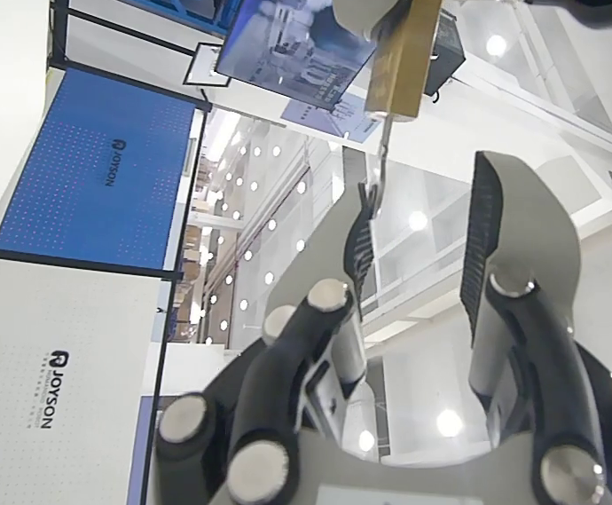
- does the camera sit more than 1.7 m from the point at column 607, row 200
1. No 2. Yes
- 2
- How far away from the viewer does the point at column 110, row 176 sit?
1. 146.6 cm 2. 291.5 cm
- 2
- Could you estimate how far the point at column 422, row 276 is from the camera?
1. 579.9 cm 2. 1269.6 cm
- 1
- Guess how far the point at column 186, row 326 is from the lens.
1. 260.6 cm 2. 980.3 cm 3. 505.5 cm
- 2
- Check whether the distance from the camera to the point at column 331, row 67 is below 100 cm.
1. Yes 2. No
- 2
